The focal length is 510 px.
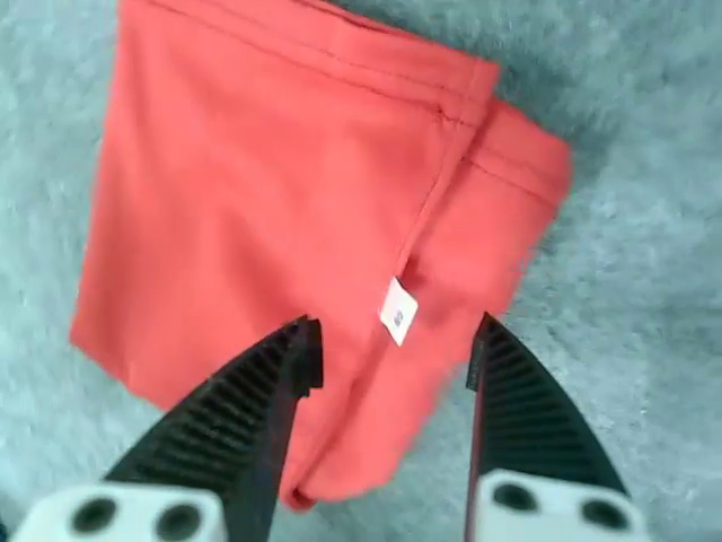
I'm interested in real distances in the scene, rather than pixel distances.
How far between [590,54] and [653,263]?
6.5cm

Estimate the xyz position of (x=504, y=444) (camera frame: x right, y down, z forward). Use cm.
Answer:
(2.6, 3.1, 8.8)

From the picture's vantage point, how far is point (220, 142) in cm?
19.7

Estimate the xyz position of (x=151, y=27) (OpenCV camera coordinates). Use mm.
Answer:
(-77, -91, 196)

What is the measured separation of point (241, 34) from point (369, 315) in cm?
11.1

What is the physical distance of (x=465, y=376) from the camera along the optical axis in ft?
0.607

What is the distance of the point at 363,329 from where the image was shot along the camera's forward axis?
0.187 meters

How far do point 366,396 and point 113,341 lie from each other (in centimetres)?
12.1

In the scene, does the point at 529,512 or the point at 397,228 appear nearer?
the point at 529,512

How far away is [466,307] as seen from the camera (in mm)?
173

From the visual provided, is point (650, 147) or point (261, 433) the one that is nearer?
point (261, 433)

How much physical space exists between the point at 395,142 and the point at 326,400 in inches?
3.90

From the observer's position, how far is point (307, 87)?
179 millimetres

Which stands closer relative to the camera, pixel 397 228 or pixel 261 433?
pixel 261 433

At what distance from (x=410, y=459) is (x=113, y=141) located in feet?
0.574

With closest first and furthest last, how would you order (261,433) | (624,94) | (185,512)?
(185,512)
(261,433)
(624,94)

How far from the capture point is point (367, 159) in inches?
6.79

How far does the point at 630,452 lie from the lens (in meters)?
0.171

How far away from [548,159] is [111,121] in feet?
0.552

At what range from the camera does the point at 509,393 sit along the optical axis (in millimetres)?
102

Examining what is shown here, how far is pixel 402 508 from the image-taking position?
20.8cm

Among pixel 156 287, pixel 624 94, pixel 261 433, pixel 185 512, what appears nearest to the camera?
pixel 185 512

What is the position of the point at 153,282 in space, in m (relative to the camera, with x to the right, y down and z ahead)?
(-0.086, 0.008, 0.221)
